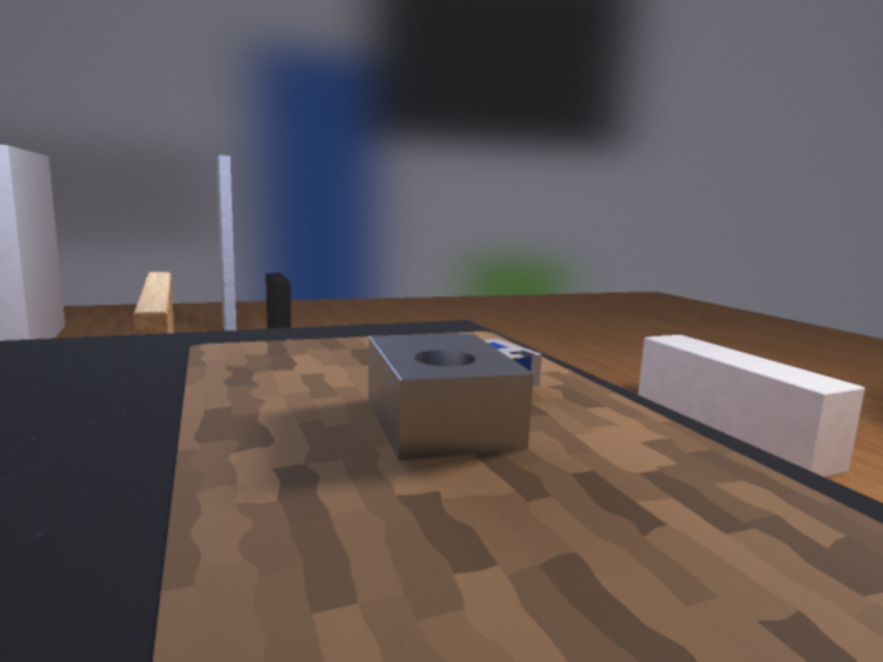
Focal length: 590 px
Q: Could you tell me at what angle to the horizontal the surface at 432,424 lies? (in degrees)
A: 90
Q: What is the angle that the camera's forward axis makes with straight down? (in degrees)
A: 78
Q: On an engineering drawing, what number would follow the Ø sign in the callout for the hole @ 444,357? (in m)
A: 0.041
